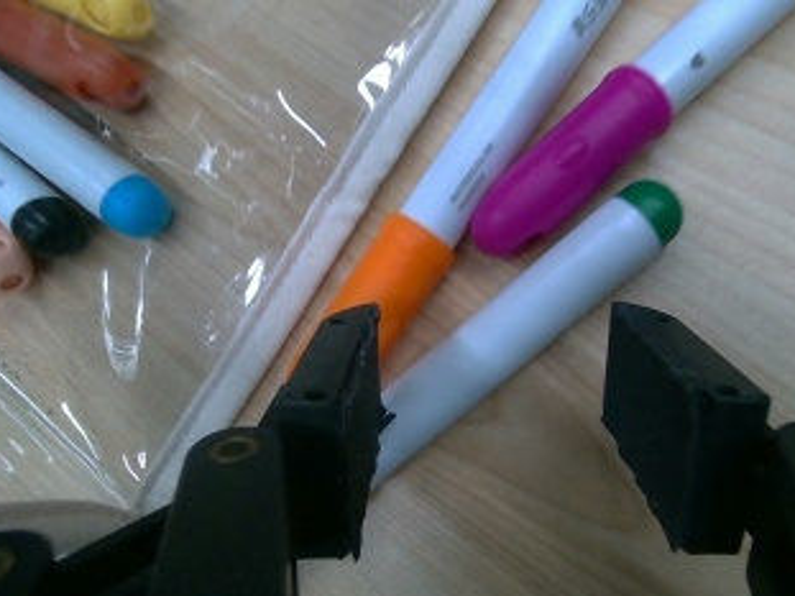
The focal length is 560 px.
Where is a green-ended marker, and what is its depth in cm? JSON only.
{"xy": [545, 300], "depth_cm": 11.0}
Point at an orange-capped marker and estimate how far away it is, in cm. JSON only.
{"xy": [410, 262], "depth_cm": 11.6}
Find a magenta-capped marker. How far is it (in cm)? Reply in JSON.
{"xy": [576, 154], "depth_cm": 11.3}
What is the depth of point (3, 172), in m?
0.14
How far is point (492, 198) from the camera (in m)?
0.12
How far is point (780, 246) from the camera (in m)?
0.12
